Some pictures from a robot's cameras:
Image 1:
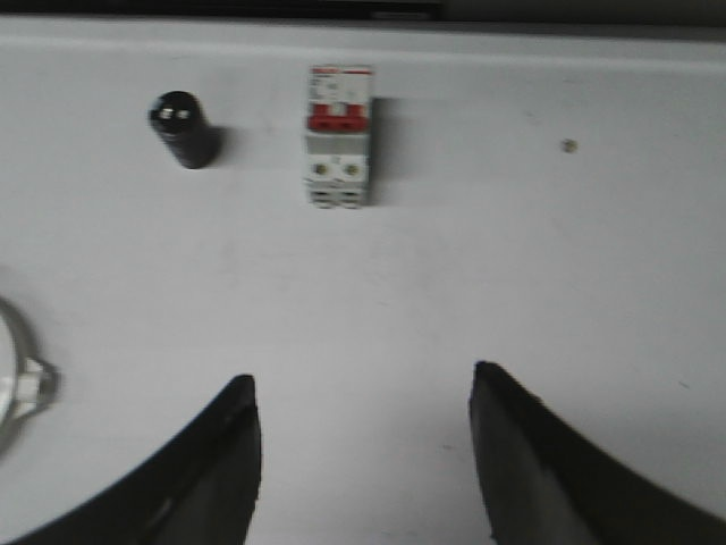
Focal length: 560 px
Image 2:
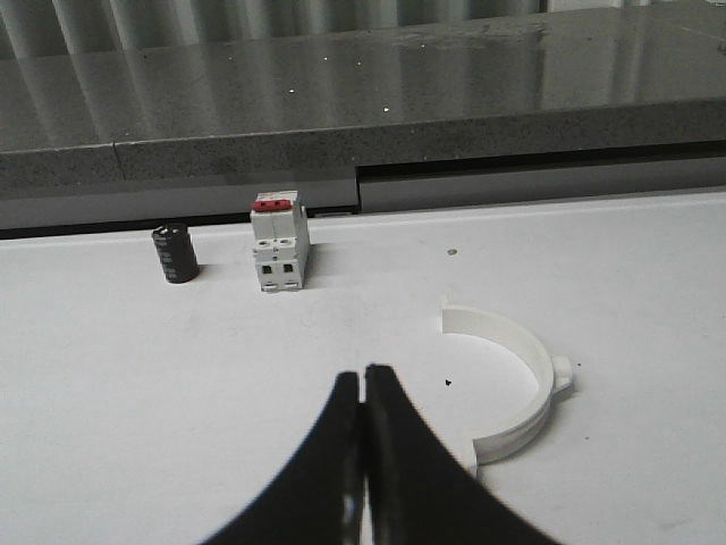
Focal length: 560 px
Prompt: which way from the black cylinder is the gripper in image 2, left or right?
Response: Right

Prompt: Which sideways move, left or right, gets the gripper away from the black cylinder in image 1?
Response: Right

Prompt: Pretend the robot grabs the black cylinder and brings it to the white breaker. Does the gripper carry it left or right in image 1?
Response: Right

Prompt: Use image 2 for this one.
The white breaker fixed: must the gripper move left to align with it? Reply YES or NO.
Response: YES

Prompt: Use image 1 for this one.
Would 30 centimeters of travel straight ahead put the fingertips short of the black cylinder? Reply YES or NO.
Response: NO

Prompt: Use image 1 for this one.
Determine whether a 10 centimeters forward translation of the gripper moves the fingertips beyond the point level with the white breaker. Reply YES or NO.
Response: NO

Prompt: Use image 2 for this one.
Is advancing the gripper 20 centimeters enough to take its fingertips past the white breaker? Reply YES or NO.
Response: NO

